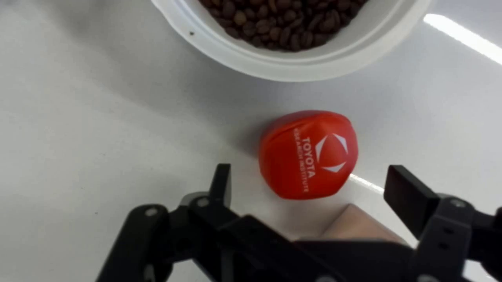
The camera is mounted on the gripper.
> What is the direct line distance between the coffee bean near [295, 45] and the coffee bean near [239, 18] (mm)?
I get 36 millimetres.
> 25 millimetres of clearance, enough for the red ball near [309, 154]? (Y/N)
N.
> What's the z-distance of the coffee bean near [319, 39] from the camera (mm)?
About 168 millimetres.
